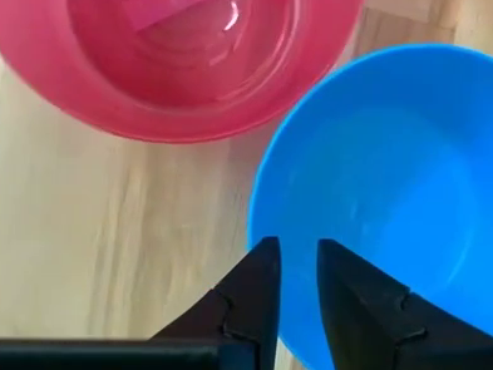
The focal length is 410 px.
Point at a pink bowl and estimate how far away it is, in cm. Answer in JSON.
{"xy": [162, 39], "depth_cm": 16.7}
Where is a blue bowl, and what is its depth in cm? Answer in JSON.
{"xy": [427, 202], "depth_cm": 18.0}
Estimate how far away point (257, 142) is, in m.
0.175
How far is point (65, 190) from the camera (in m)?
0.164
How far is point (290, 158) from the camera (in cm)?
15.8
